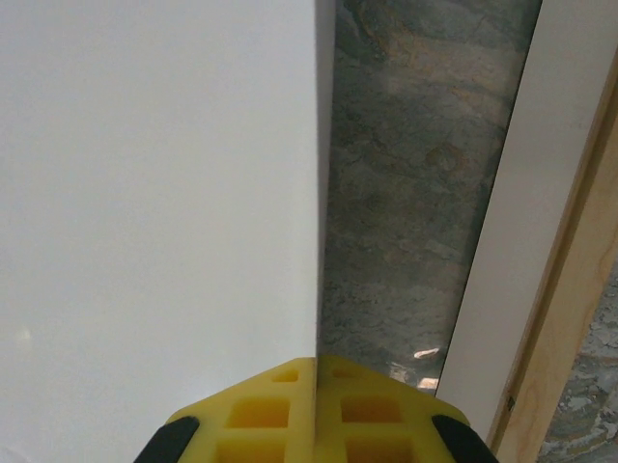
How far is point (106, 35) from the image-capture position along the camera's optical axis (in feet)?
0.504

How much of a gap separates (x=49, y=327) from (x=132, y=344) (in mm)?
49

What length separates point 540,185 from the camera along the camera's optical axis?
0.460 ft

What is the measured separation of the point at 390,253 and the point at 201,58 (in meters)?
0.111

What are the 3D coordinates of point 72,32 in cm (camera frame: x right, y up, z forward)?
(-9.9, 8.3, 15.6)

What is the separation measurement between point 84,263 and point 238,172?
0.096m

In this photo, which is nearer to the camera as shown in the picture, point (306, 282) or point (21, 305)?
point (306, 282)

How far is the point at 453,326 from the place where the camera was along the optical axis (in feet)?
0.534

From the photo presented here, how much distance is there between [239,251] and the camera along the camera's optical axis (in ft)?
0.556

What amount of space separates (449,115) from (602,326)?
0.345ft

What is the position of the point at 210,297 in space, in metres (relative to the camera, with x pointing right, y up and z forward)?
(-0.047, -0.031, 0.179)

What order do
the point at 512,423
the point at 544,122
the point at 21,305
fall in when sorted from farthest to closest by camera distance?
the point at 21,305 → the point at 512,423 → the point at 544,122

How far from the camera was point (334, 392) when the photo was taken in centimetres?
7.2

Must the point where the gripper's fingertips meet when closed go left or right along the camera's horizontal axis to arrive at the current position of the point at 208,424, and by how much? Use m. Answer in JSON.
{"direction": "left", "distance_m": 0.018}

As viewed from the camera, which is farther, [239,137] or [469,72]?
[239,137]

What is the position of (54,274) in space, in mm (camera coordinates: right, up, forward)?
(-131, -22, 191)

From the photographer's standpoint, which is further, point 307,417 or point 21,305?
point 21,305

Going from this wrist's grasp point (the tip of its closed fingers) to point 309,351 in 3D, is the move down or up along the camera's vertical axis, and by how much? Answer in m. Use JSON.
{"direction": "down", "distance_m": 0.021}

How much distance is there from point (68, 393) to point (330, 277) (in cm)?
16.9

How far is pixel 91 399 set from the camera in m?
0.210

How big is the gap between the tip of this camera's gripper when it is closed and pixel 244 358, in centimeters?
10.1

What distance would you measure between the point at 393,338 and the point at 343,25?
131 mm

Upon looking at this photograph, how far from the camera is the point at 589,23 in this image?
12.4 centimetres

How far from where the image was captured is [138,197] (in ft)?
0.561

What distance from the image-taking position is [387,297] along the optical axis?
0.542ft

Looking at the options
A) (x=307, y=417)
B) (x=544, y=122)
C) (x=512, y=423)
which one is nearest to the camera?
(x=307, y=417)

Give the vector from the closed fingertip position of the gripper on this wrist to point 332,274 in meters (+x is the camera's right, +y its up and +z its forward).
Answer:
(0.009, 0.017, 0.074)
